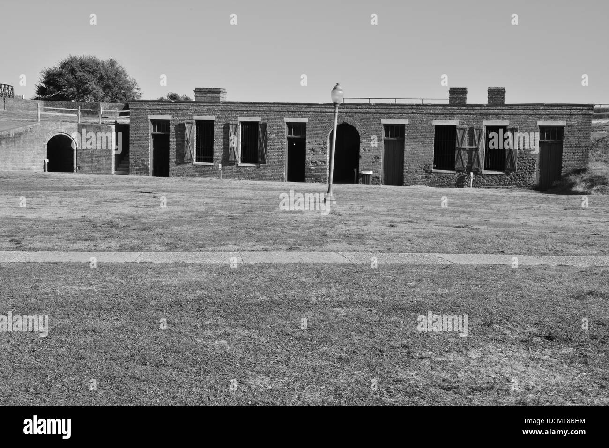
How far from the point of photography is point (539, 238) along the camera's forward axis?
12.7 metres

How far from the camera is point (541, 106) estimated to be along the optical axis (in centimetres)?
3150

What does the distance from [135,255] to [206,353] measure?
4925mm

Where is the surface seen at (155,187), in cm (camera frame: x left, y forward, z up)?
(580, 2439, 140)

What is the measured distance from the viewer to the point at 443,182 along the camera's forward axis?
33.1m

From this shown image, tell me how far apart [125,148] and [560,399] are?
119 feet

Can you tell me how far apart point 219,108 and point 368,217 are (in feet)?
65.9

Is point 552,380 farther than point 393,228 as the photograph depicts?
No

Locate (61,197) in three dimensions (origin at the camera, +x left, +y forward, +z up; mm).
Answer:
(7473, 19266, 820)

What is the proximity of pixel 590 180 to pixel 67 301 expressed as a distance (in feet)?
87.1

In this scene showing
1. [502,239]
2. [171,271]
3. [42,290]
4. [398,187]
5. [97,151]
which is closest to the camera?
[42,290]

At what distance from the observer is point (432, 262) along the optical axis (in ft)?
31.5

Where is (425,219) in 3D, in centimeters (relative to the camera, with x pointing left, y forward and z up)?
(-307, 1598, 12)

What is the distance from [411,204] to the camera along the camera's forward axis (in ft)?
67.7

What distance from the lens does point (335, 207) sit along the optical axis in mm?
18484

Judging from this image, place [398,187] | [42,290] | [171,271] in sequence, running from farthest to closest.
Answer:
[398,187], [171,271], [42,290]

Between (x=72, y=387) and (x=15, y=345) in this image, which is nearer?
(x=72, y=387)

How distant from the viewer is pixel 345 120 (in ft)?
109

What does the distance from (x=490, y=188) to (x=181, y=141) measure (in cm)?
1665

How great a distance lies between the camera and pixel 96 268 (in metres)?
8.59

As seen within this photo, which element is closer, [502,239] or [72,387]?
[72,387]

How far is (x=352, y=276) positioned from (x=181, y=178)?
25.6 m

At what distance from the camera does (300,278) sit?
26.9 feet
